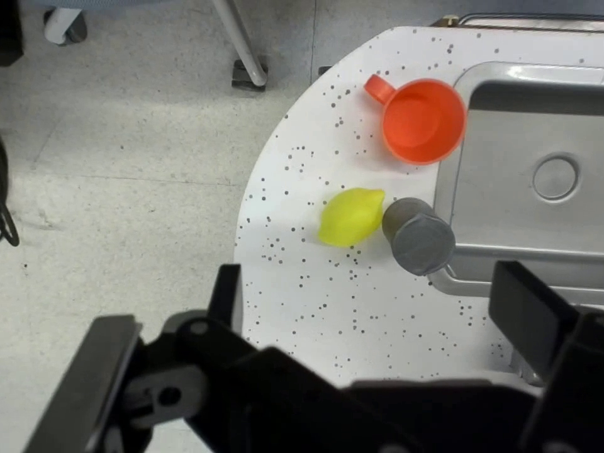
**Question:** Compared to 120 mm, is the orange cup wider? Answer yes or no.
**Answer:** No.

**Question:** Where along the depth axis is the orange cup, counting from the camera? Use mm. Digits only.
**Answer:** 346

